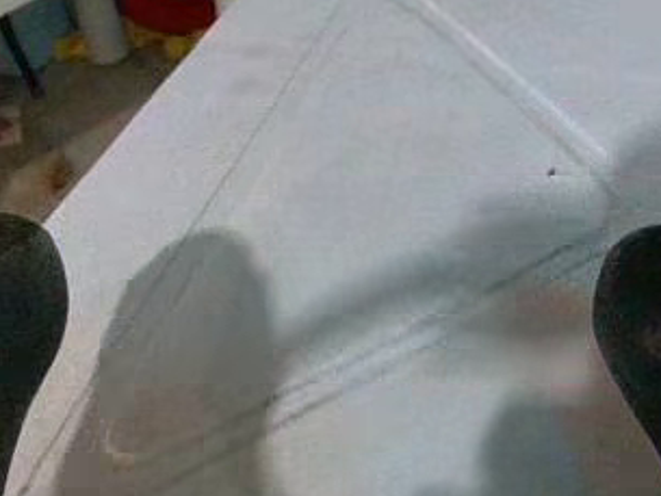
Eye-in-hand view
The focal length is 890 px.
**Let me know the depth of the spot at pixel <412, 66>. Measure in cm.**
19.1 cm

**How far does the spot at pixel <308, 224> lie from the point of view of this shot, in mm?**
154 mm

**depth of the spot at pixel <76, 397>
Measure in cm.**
12.9 cm

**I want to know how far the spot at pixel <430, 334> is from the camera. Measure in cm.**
13.4 cm

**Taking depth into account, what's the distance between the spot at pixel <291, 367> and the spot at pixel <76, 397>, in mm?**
32 mm

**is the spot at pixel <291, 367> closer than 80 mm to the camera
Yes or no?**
No

